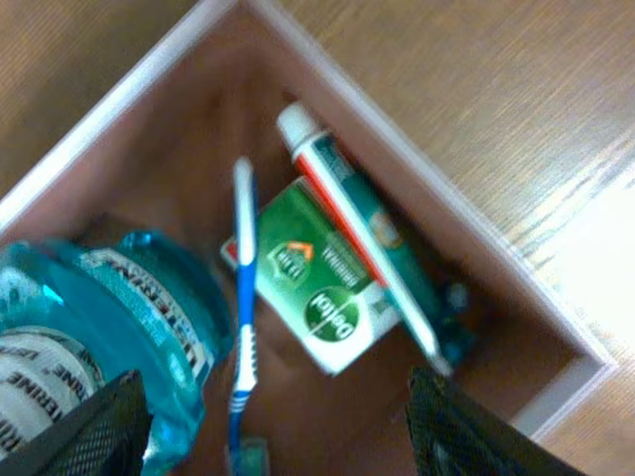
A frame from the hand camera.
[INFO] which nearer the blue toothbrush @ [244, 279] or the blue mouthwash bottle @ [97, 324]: The blue mouthwash bottle.
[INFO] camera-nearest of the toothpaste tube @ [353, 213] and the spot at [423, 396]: The spot at [423, 396].
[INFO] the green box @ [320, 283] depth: 21.4 centimetres.
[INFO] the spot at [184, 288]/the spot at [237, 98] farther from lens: The spot at [237, 98].
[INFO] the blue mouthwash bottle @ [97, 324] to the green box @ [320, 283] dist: 11.9 centimetres.
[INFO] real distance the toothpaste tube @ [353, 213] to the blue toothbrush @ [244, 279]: 6.2 centimetres.
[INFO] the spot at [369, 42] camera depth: 24.0 centimetres.
